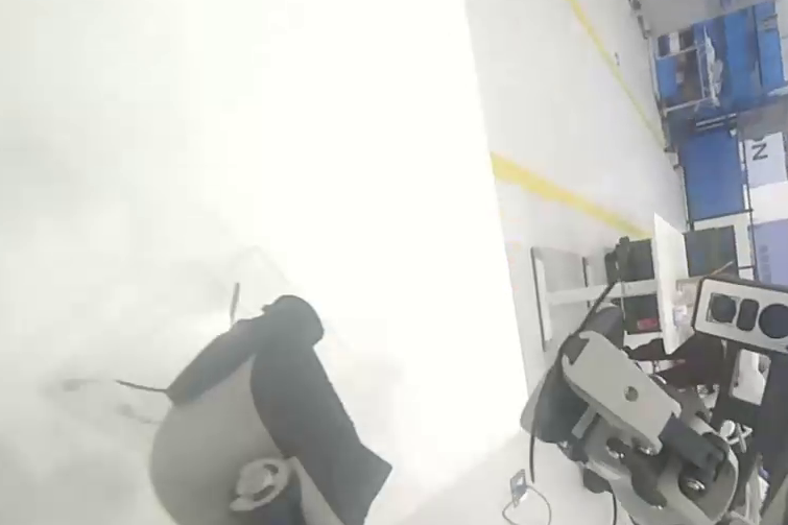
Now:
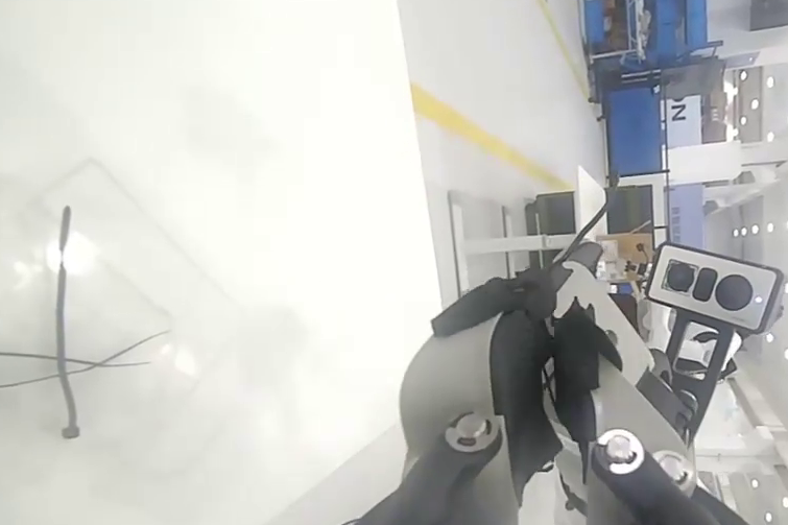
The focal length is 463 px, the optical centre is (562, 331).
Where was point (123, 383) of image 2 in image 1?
hidden
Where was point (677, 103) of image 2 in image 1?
[758, 143]
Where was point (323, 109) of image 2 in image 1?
[419, 189]
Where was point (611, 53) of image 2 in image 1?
[684, 104]
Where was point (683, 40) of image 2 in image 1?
[758, 82]
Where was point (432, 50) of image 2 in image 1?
[516, 124]
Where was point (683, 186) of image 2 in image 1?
[769, 223]
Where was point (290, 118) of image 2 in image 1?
[394, 200]
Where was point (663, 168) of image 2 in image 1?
[745, 208]
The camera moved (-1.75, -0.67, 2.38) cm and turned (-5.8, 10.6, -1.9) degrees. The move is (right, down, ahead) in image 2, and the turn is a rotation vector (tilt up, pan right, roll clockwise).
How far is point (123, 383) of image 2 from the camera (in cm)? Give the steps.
Match in image 1: hidden, so can't triangulate
Estimated depth ≈ 22.5 cm
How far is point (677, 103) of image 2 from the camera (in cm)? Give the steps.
Match in image 1: (758, 143)
Lens distortion: small
Without the rotation = (758, 143) rotated by (5.8, -10.6, 1.9) degrees = (676, 105)
Disparity in y = 105 - 103 = 2 px, too small to triangulate
Estimated depth ≈ 565.6 cm
